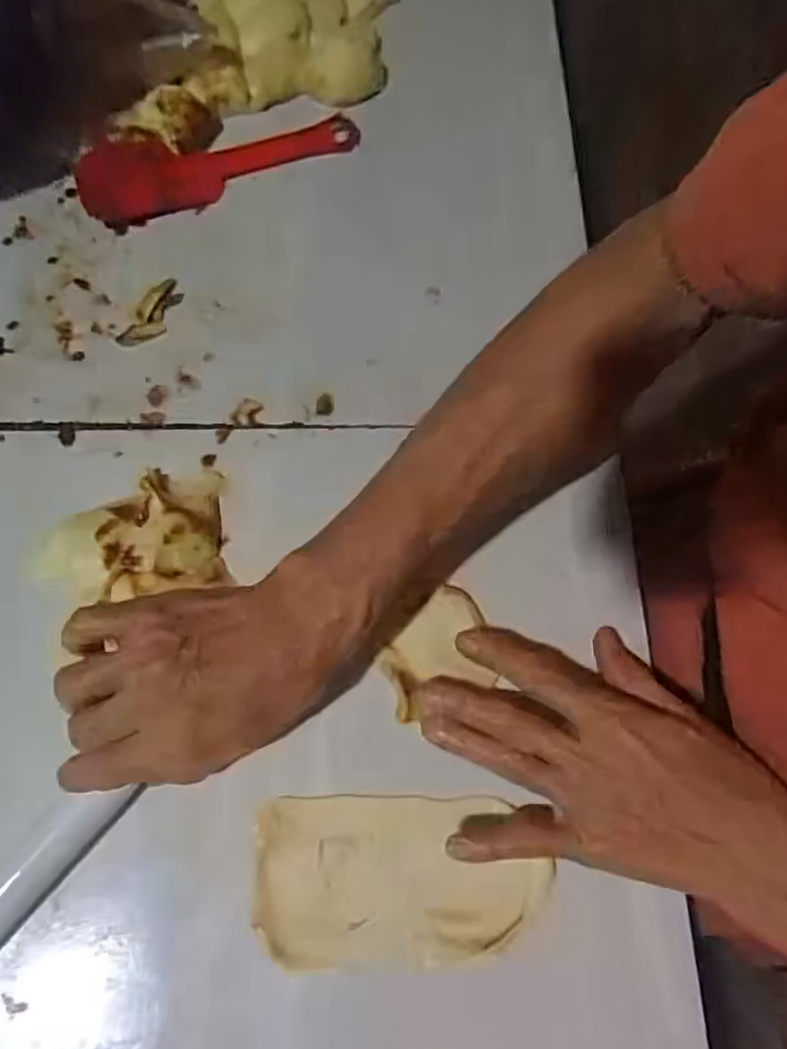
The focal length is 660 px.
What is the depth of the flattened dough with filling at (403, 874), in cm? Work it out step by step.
Edges: (252, 883), (552, 883)
Physical size ≈ 15.2 cm
Size in pixels = 552 − 252 = 300 px
Distance = focal length × physical size ÷ size in pixels = 660 × 15.2 ÷ 300 = 33.4 cm
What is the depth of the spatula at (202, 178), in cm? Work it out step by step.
Edges: (73, 176), (357, 145)
Physical size ≈ 20.1 cm
Size in pixels = √((357 − 73)² + (176 − 145)²) = 286 px
Distance = focal length × physical size ÷ size in pixels = 660 × 20.1 ÷ 286 = 46.4 cm
